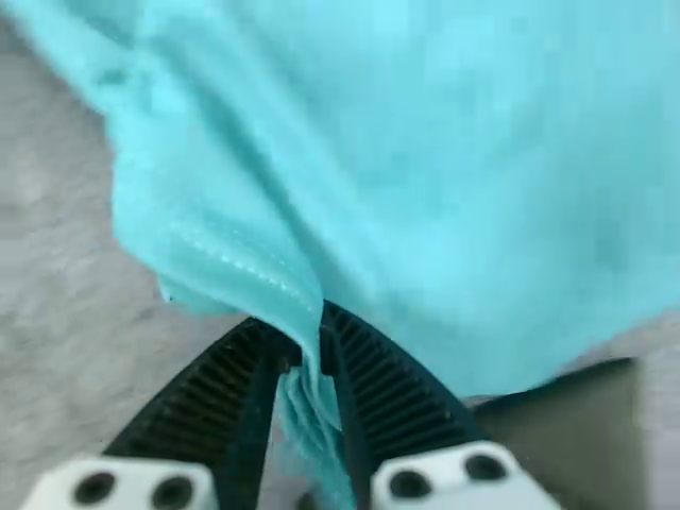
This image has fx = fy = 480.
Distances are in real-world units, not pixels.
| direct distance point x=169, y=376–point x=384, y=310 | 7.7 centimeters |
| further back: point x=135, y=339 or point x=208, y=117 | point x=135, y=339 |
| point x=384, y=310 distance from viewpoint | 15.7 centimeters |
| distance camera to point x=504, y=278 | 15.8 centimeters |
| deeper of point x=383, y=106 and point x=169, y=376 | point x=169, y=376 |
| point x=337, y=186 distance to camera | 14.3 centimeters |
